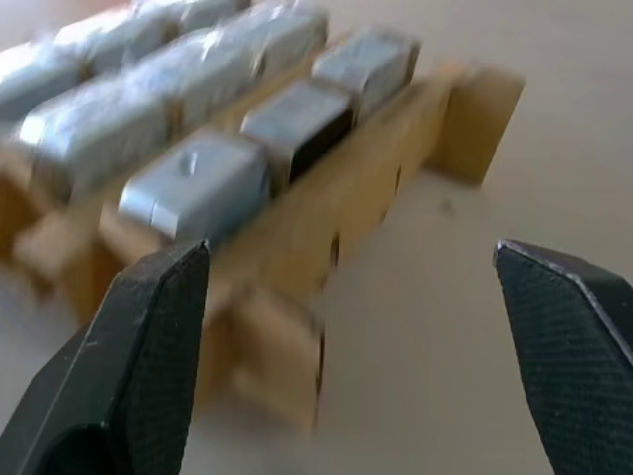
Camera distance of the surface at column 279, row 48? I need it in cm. Close to 22.0 cm.
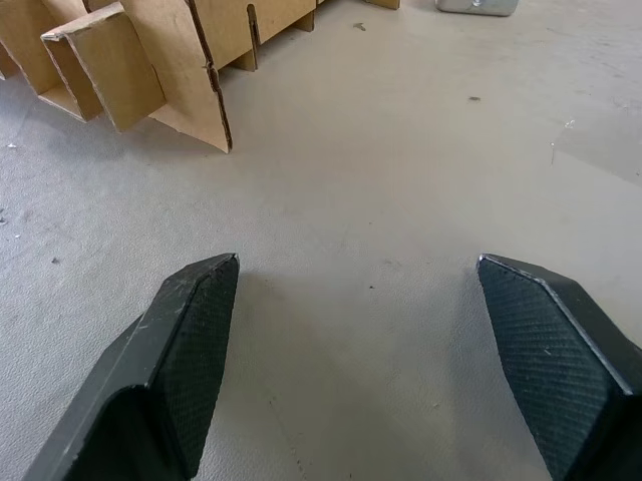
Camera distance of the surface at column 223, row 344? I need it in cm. Close to 9.0 cm.
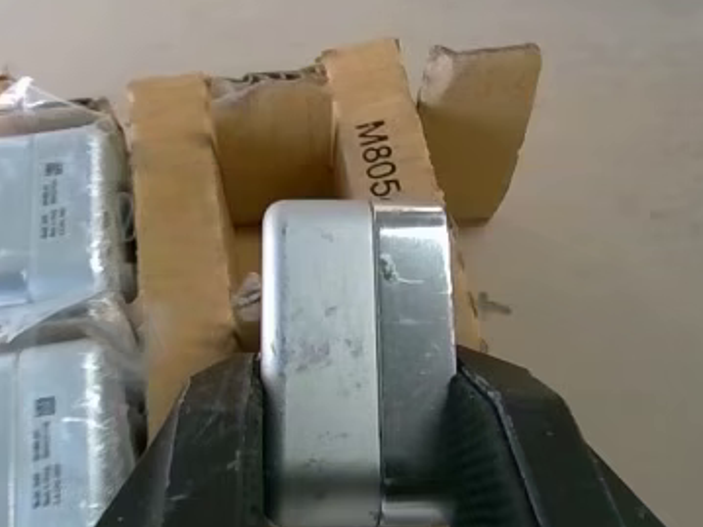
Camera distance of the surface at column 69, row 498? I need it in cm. Close to 10.7 cm.
